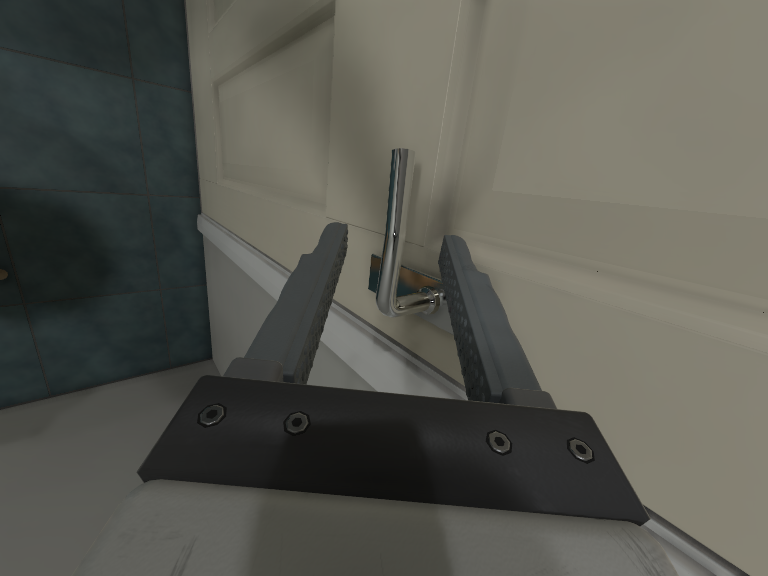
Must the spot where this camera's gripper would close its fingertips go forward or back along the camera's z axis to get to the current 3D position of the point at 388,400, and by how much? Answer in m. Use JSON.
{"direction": "back", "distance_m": 0.105}

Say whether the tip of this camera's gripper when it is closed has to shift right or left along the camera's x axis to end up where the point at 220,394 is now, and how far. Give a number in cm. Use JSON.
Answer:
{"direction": "left", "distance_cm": 3.7}

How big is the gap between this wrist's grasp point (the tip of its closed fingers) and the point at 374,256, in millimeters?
163

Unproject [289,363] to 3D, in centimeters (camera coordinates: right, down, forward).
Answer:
(-2.5, 2.0, 8.1)

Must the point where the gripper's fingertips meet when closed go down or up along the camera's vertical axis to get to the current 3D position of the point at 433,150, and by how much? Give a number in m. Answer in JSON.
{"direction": "up", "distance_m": 0.090}

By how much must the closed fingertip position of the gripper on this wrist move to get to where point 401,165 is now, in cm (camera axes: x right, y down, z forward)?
(0.6, -5.7, 4.0)

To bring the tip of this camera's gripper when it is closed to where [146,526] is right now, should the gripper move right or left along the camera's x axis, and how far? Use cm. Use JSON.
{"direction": "left", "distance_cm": 3.7}

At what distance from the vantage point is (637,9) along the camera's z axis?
15.4 cm

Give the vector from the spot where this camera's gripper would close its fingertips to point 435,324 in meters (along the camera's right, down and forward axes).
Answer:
(0.040, 0.056, 0.107)

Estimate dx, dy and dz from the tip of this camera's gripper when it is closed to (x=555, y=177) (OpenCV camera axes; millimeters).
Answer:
(101, -45, 26)

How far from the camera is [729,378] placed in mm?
143

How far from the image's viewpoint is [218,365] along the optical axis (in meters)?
1.126

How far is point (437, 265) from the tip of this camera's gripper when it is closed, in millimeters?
111

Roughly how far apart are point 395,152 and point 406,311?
0.386ft

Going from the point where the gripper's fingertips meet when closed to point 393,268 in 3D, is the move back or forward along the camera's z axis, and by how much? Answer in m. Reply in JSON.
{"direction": "forward", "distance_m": 0.056}

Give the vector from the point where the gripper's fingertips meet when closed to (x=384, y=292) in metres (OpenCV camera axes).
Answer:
(-0.005, 0.027, 0.063)

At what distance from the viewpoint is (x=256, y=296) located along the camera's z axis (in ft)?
2.210

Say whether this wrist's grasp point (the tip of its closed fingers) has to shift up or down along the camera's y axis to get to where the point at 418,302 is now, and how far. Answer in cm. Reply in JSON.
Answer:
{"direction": "down", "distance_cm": 3.6}
